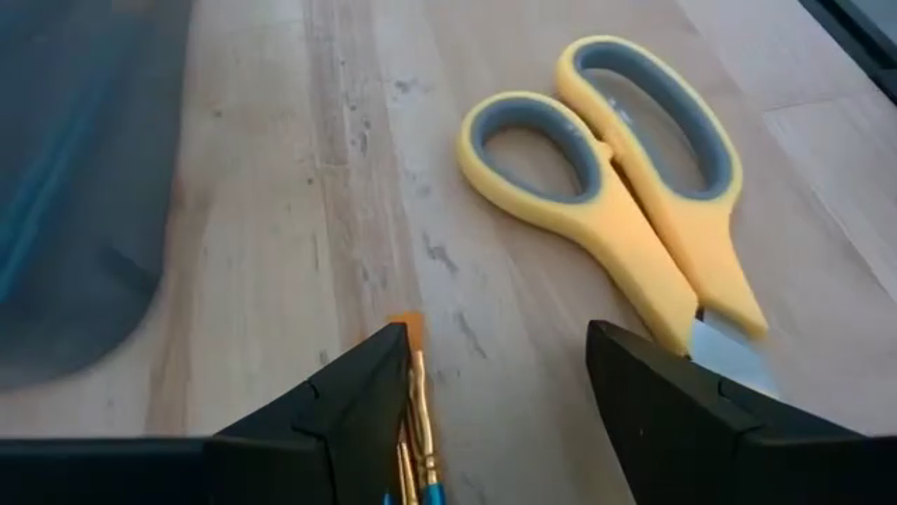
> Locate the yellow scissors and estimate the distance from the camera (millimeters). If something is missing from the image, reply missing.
x=632, y=211, 110mm
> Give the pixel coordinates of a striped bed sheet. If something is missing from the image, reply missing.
missing
